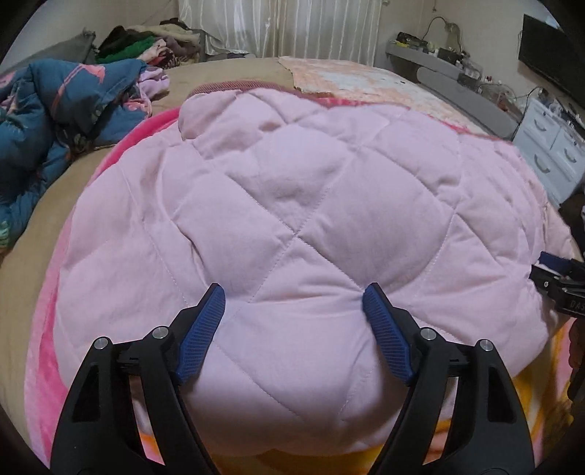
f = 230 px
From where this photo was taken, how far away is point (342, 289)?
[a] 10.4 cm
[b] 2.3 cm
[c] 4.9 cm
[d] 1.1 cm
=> a
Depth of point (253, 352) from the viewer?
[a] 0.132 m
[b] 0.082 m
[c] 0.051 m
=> b
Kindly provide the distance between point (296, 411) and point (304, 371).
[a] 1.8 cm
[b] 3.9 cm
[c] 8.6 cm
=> a
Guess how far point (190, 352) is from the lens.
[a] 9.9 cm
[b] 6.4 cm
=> b
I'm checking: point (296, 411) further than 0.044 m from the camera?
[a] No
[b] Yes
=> b
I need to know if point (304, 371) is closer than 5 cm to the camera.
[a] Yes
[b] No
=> b
